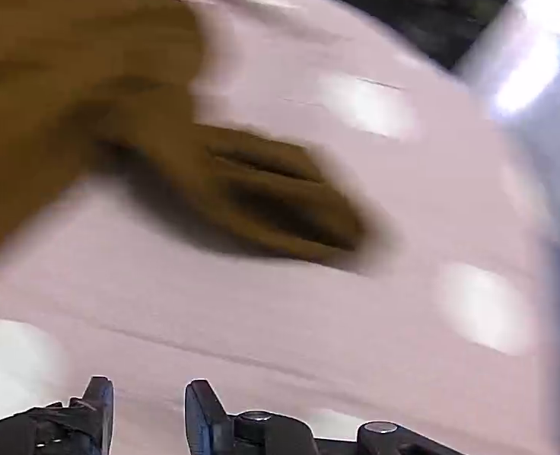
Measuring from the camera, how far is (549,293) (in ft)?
1.431

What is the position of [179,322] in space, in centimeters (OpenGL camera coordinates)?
(-5.9, -5.6, -33.0)

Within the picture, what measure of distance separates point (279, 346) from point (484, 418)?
149 millimetres

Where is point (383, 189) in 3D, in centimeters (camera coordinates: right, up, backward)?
(8.2, 3.0, -44.0)

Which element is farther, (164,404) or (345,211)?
(345,211)

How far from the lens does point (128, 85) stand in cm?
43.8

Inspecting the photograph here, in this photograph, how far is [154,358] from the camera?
0.311 m

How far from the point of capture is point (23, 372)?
285 millimetres

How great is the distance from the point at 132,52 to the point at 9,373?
1.013 feet

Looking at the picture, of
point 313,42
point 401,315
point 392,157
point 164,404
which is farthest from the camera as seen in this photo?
point 313,42

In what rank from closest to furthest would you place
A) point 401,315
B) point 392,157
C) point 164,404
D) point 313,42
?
point 164,404, point 401,315, point 392,157, point 313,42

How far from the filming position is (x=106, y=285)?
0.334 metres

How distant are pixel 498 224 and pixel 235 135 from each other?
236 millimetres

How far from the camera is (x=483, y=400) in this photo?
1.156ft

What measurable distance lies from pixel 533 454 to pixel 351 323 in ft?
0.540

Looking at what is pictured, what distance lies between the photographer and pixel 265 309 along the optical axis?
0.348 metres

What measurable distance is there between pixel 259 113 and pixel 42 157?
18.9cm

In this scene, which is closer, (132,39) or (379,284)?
(379,284)

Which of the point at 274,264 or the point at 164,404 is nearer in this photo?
the point at 164,404

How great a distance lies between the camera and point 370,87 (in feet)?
1.764

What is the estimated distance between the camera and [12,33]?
17.45 inches

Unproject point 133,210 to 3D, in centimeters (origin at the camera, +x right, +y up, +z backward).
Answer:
(-9.9, 1.2, -37.5)

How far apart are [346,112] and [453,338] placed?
22.6cm
